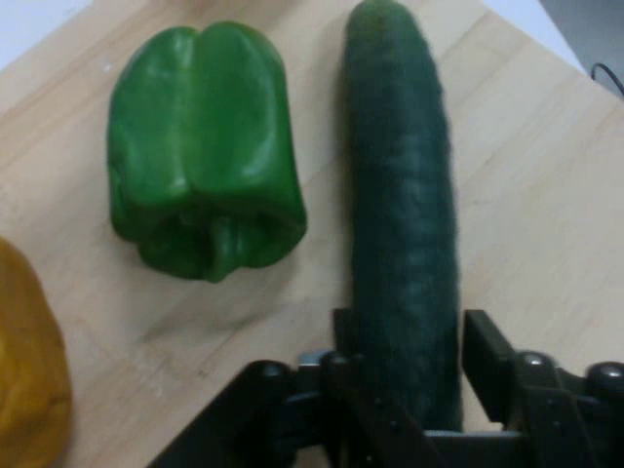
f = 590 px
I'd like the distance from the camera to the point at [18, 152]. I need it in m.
0.252 m, roughly.

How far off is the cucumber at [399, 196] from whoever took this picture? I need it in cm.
About 19.0 cm from the camera.

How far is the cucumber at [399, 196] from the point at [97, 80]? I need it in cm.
~15.6 cm

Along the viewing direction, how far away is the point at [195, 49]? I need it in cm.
20.0 cm or so.

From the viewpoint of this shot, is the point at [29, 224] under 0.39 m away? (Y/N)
Y

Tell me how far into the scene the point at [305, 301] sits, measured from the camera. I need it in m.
Estimated at 0.230 m.

